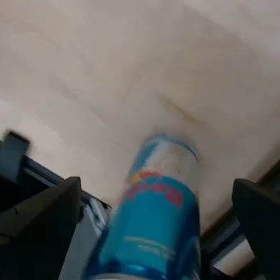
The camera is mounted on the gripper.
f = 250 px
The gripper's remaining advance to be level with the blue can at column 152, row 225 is 0.012 m.
